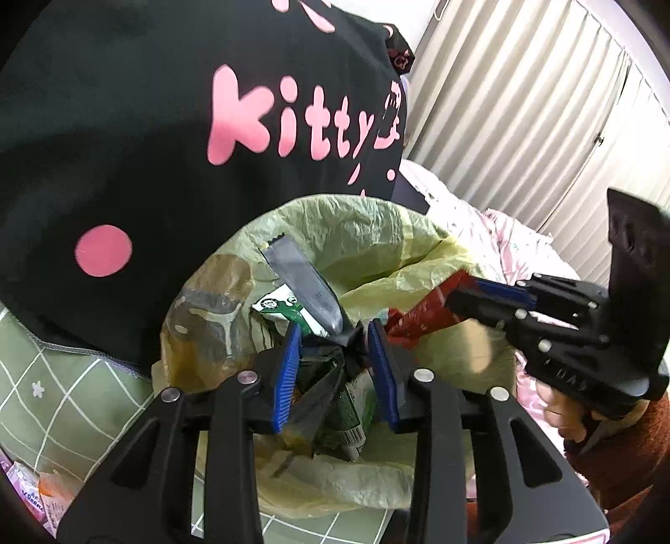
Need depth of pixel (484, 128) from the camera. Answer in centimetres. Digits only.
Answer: 136.1
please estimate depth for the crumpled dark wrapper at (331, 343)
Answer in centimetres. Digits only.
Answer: 11.7
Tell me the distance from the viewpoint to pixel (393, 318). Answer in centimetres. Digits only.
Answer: 17.1
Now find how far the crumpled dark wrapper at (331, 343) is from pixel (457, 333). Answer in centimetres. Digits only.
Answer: 13.4
